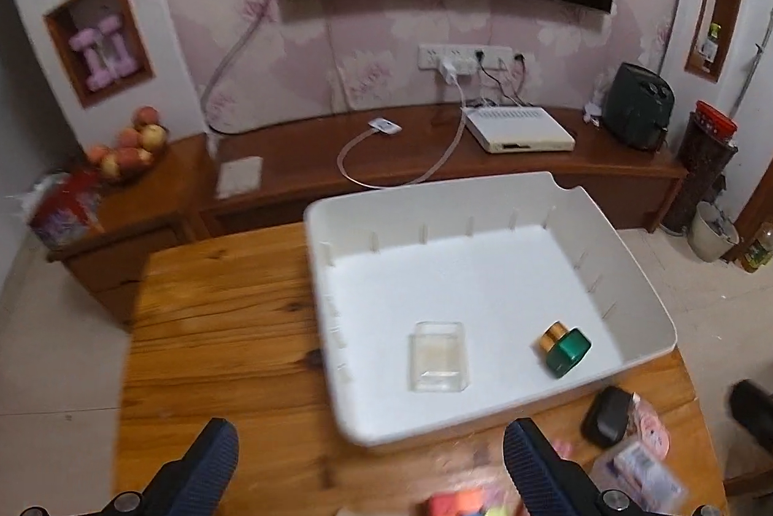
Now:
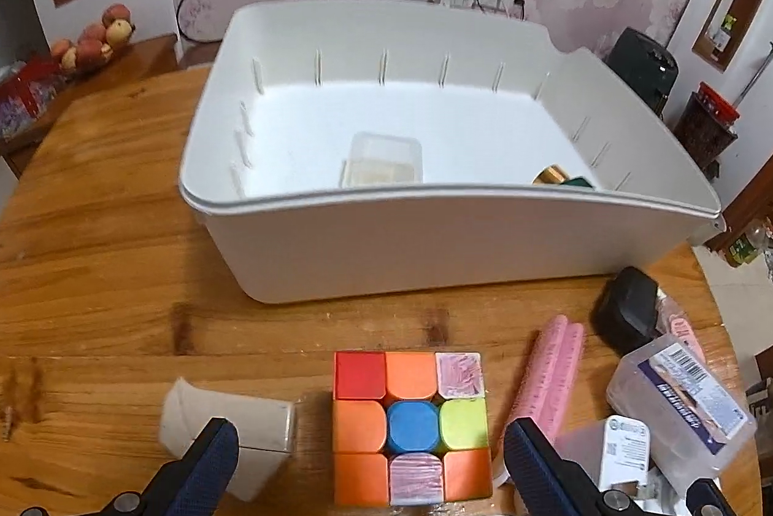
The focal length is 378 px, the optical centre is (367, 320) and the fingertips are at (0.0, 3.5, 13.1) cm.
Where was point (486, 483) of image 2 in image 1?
out of view
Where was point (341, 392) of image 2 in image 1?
[436, 514]
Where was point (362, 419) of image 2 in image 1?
out of view
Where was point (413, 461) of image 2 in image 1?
out of view
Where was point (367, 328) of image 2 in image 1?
[439, 460]
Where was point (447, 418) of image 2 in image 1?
out of view
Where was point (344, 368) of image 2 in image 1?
[437, 503]
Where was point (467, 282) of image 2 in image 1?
[498, 424]
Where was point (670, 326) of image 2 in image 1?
[640, 422]
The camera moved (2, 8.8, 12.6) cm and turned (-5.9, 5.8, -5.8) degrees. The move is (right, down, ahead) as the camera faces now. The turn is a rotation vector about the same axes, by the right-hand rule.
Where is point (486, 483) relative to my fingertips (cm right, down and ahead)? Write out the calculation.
Match in image 1: out of view, so can't triangulate
Depth by eye ≈ 11.3 cm
Right of the camera ≈ 4.0 cm
Down from the camera ≈ 5.4 cm
From the fingertips = (right, down, depth) - fingertips = (4.0, 5.4, 11.3) - (0.0, 3.5, 13.1) = (4.0, 1.9, -1.8) cm
Would the fingertips close on that exact spot? maybe
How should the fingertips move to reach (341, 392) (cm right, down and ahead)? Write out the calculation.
Match in image 1: (436, 514)
Lens distortion: too large to triangulate
Depth by eye ≈ 12.3 cm
Right of the camera = (x - centre x) · depth / focal length = (341 - 367) · 12.3 / 378 = -0.8 cm
Down from the camera = (y - centre y) · depth / focal length = (392 - 320) · 12.3 / 378 = 2.3 cm
From the fingertips = (right, down, depth) - fingertips = (-0.8, 2.3, 12.3) - (0.0, 3.5, 13.1) = (-0.8, -1.2, -0.8) cm
Would the fingertips close on that exact spot? maybe
